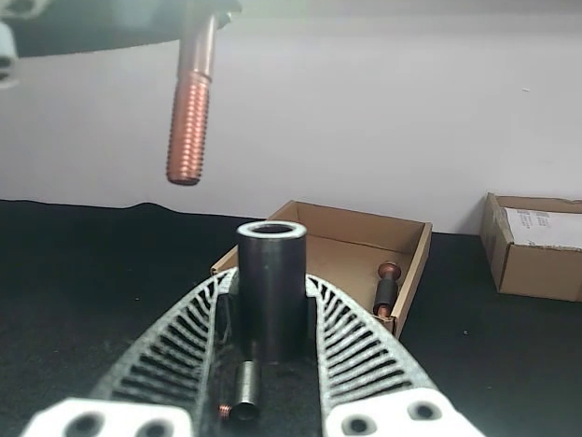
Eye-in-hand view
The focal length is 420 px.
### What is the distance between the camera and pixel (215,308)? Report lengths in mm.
About 114 millimetres from the camera.

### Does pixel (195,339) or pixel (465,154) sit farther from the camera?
Looks like pixel (465,154).

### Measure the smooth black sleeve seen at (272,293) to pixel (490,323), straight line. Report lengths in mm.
283 millimetres or so.

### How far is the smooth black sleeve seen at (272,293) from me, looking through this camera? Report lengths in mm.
117 millimetres from the camera.

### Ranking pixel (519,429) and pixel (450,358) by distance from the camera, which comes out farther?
Pixel (450,358) lies farther out.

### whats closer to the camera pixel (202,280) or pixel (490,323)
Pixel (490,323) is nearer the lens.

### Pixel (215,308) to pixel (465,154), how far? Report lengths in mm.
~391 millimetres

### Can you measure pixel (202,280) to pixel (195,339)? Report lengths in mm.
About 314 millimetres, straight-line.

